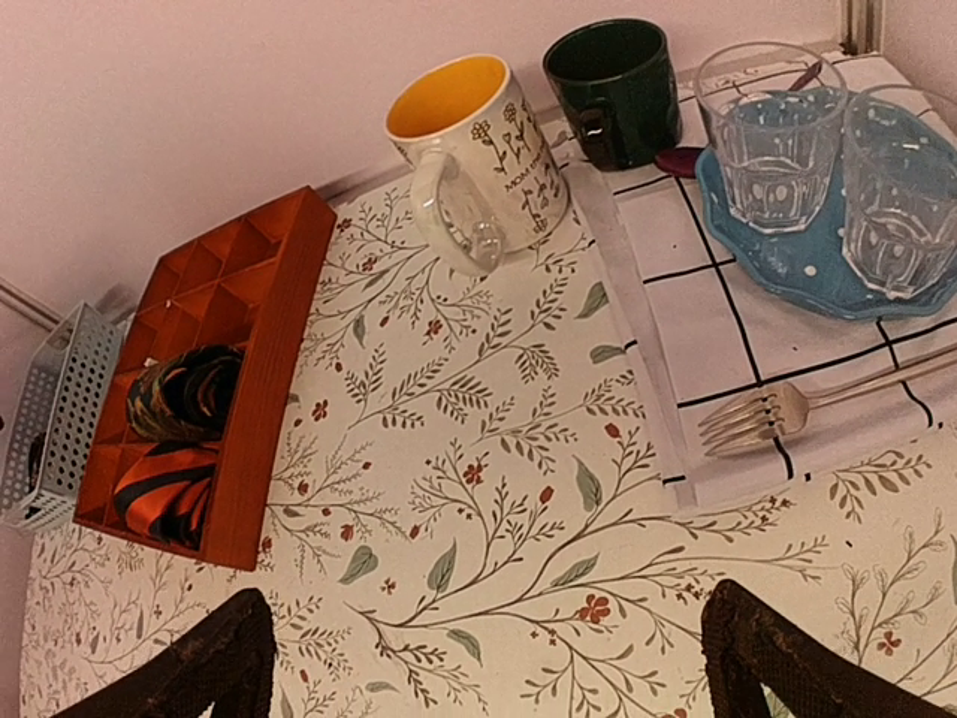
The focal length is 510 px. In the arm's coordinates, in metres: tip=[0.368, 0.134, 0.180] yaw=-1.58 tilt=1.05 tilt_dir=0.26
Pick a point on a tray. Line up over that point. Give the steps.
Tray: at (237, 284)
Going straight down, the gripper lands at: (628, 618)
Offset right in the picture ≈ -0.306 m
Offset up in the picture ≈ 0.287 m
Picture right, in the arm's axes = (cos(yaw), sin(yaw)) = (cos(-1.58), sin(-1.58)) = (-0.009, -1.000)
Picture up, in the arm's axes = (-sin(yaw), cos(yaw)) = (1.000, -0.009)
Move = offset right × picture right + offset up × picture up = -0.306 × (-0.009, -1.000) + 0.287 × (1.000, -0.009) = (0.290, 0.303) m
New position = tip + move = (0.368, 0.134) + (0.290, 0.303) = (0.658, 0.437) m
Distance to move = √(0.290² + 0.303²) = 0.419 m
Lined up before moving (within 0.02 m)? 0.419 ≥ 0.02, so no
